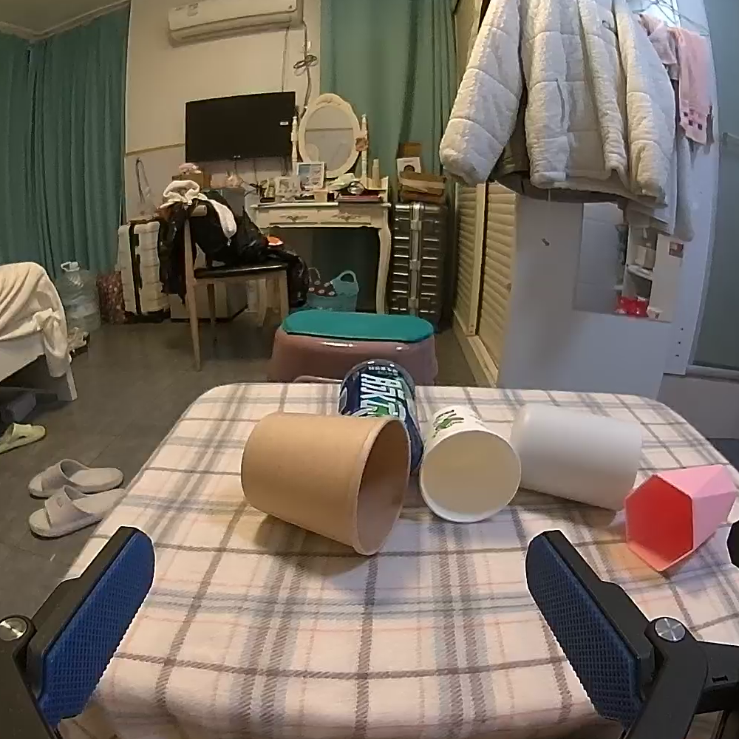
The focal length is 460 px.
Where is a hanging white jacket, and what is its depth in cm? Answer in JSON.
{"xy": [570, 83], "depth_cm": 83.0}
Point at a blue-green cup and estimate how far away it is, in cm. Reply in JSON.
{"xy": [378, 397], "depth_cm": 35.3}
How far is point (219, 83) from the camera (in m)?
2.361
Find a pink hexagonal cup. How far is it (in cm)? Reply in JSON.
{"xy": [678, 511], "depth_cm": 23.2}
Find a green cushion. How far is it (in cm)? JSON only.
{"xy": [358, 325], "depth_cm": 93.0}
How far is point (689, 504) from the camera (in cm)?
22.2
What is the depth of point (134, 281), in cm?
263.1
